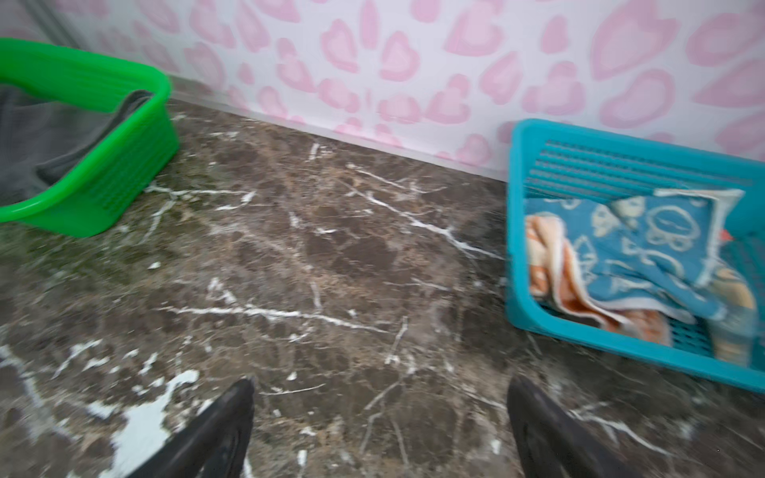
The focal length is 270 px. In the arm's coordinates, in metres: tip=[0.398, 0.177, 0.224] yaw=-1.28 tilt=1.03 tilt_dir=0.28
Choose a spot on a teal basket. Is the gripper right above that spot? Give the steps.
Teal basket: at (567, 161)
Where the gripper would land: (374, 410)
Offset right in the picture ≈ 0.261 m
Offset up in the picture ≈ 0.266 m
Picture right, in the arm's axes = (cos(yaw), sin(yaw)) = (cos(-1.28), sin(-1.28)) = (0.287, -0.958)
Picture up, in the arm's axes = (-sin(yaw), cos(yaw)) = (0.958, 0.287)
Move = offset right × picture right + offset up × picture up = 0.261 × (0.287, -0.958) + 0.266 × (0.958, 0.287) = (0.330, -0.174) m
New position = tip + move = (0.398, 0.177) + (0.330, -0.174) = (0.728, 0.003) m
Distance to move = √(0.330² + (-0.174)²) = 0.373 m
Lined up (within 0.02 m)? 0.373 ≥ 0.02, so no
